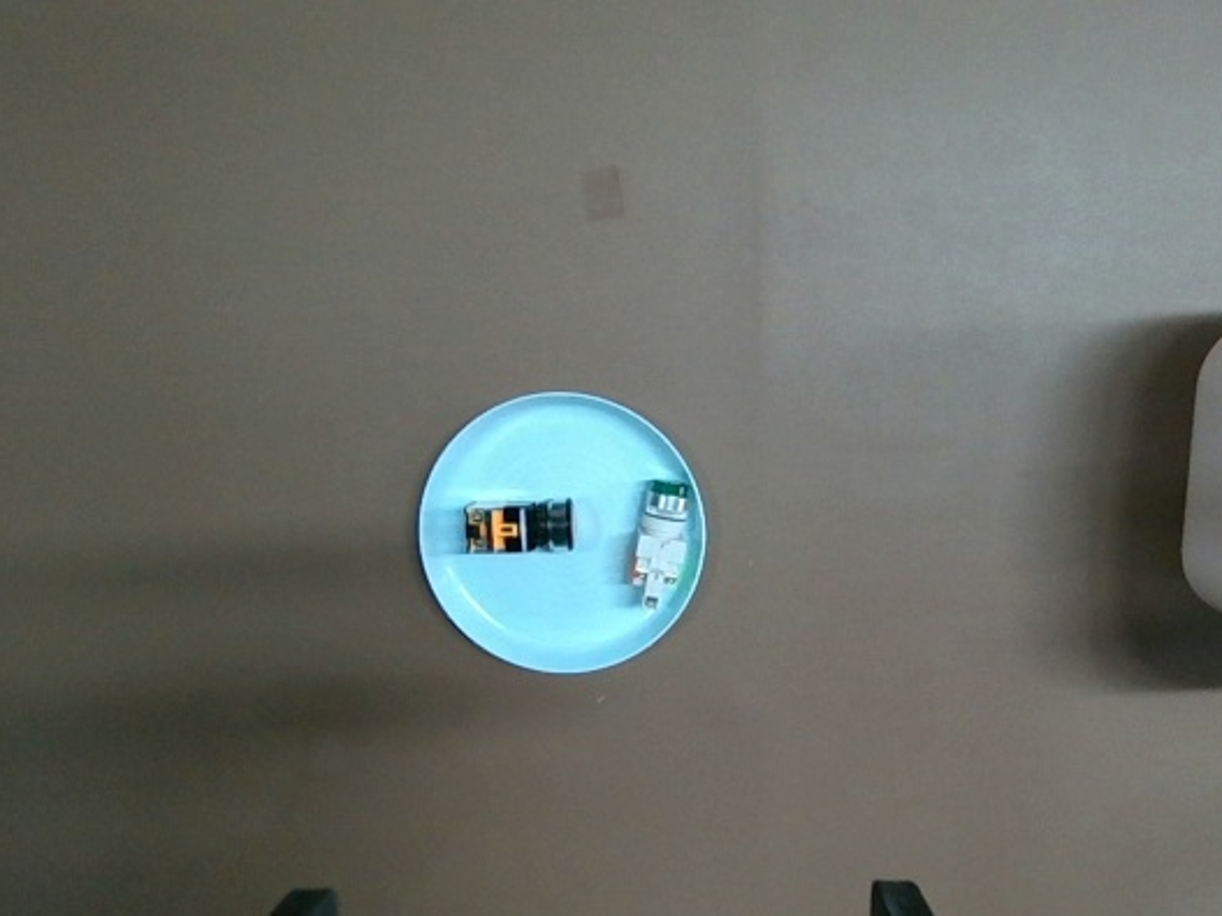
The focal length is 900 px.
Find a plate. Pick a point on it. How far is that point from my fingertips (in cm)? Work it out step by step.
Where the fingertips would meet: at (612, 903), depth ≈ 16.4 cm
Plate: at (550, 611), depth ≈ 60.7 cm
Forward = object depth − fingertip depth = 60.7 − 16.4 = 44.3 cm
Right of the fingertips ≈ -6.9 cm
Down from the fingertips ≈ -3.0 cm
Distance = √(forward² + right² + down²) = √(44.3² + (-6.9)² + (-3.0)²) = 44.9 cm
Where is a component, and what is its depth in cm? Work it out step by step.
Pixel: (499, 529)
Opposite edges: (466, 530), (570, 524)
Apparent size = √((570 − 466)² + (530 − 524)²) = 104 px
Real size ≈ 6.6 cm
Depth = focal length × real size ÷ apparent size = 900 × 6.6 ÷ 104 = 57.1 cm
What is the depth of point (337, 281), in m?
0.560
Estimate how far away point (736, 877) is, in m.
0.657
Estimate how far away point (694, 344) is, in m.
0.574
